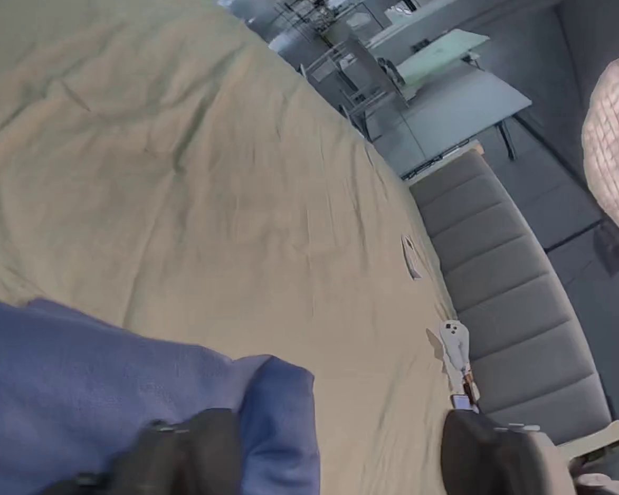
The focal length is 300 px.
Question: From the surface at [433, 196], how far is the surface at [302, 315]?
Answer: Approx. 100.0 centimeters

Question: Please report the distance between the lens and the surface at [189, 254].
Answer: Approx. 24.3 centimeters

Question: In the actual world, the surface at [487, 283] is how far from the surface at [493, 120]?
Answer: Approx. 233.8 centimeters

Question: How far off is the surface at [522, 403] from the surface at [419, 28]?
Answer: Approx. 628.0 centimeters

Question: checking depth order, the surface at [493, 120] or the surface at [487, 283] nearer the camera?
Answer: The surface at [487, 283]

